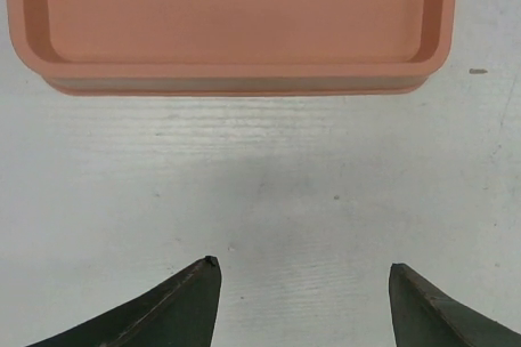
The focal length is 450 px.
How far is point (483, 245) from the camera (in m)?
0.309
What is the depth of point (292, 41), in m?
0.253
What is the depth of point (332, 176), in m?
0.284
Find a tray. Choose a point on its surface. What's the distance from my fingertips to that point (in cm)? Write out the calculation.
Where the fingertips would meet: pixel (301, 271), depth ≈ 14.9 cm
Tray: pixel (112, 17), depth ≈ 23.6 cm
Ahead = object depth − fingertip depth = 23.6 − 14.9 = 8.7 cm
Right of the fingertips ≈ -10.4 cm
Down from the fingertips ≈ -12.5 cm
Straight-line distance = √(ahead² + right² + down²) = √(8.7² + (-10.4)² + (-12.5)²) = 18.4 cm
